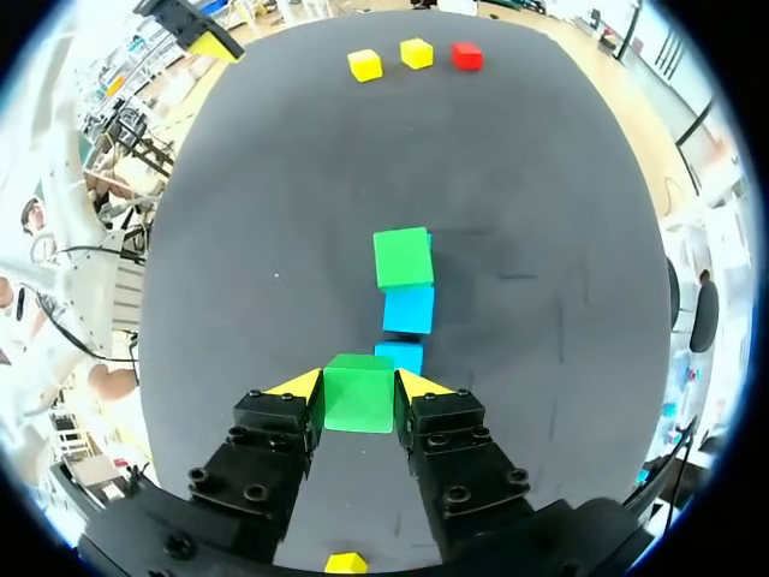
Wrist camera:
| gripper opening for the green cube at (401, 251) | 3.0 cm |
